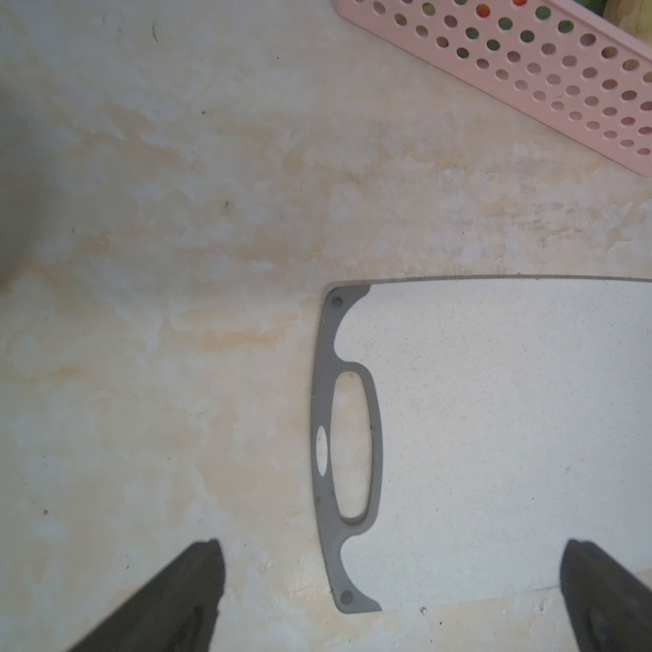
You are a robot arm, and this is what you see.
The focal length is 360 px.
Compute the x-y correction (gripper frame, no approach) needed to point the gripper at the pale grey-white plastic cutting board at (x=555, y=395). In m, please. Aligning the claw with the pale grey-white plastic cutting board at (x=555, y=395) in gripper coordinates takes 0.131 m right and 0.068 m down.
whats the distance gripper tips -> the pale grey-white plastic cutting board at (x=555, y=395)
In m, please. Around 0.214 m to the pale grey-white plastic cutting board at (x=555, y=395).
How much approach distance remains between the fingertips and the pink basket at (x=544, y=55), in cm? Roughly 20.0 cm.
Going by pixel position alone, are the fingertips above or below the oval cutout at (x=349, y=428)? In the image, the fingertips are below the oval cutout at (x=349, y=428).
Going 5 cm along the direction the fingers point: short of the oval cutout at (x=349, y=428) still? Yes
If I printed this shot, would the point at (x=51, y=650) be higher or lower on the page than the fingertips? The point at (x=51, y=650) is lower in the shot.
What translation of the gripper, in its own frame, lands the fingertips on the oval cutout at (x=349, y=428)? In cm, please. The hand-frame displacement from the fingertips to the oval cutout at (x=349, y=428) is 1.7 cm left, 6.9 cm down and 12.2 cm forward.
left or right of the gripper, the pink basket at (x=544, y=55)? Right, as far as I can tell.
